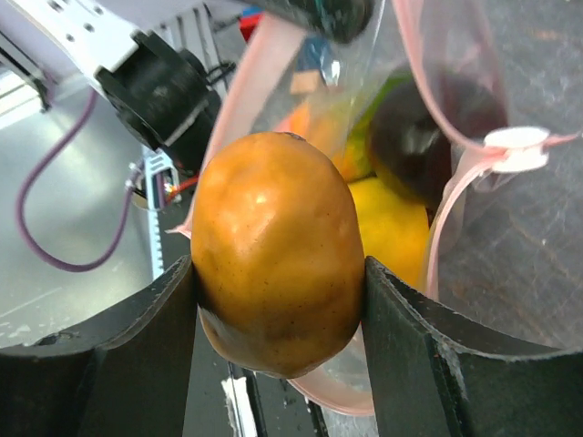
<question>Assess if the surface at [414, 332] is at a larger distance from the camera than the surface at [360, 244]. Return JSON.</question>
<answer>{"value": false}</answer>
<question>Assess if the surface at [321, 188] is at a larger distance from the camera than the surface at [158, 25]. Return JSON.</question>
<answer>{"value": false}</answer>
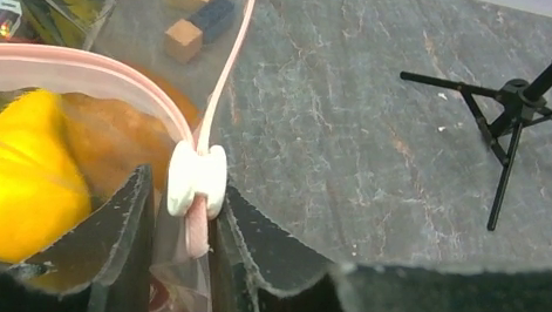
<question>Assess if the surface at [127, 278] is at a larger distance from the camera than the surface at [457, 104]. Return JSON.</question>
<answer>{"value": false}</answer>
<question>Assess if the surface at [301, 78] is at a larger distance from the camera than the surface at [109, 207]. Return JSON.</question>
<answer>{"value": true}</answer>
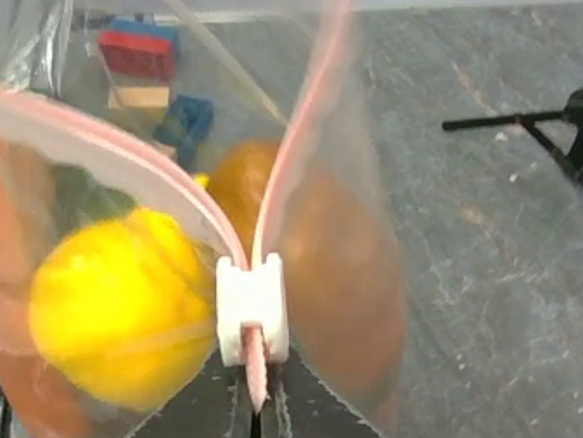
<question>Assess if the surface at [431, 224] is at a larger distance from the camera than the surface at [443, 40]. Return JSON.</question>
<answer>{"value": false}</answer>
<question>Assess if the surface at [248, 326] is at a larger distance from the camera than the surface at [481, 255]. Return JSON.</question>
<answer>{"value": false}</answer>
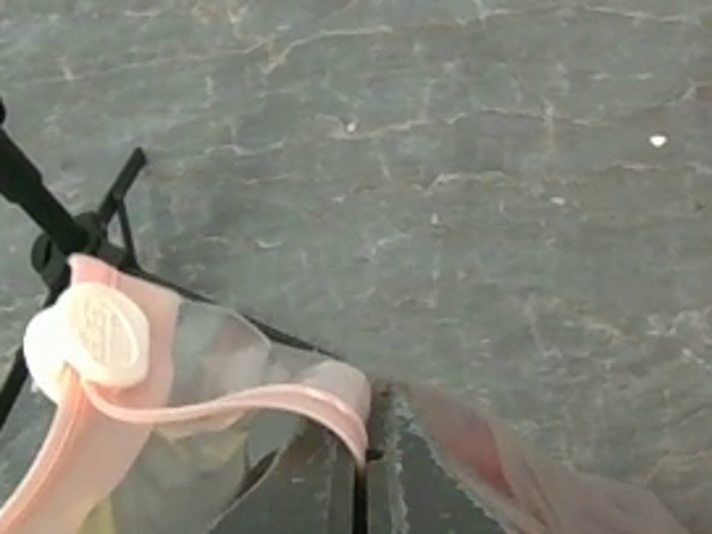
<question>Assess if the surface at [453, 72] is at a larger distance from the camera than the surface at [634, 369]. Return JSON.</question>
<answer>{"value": true}</answer>
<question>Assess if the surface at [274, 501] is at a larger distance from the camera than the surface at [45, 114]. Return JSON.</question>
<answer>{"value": false}</answer>
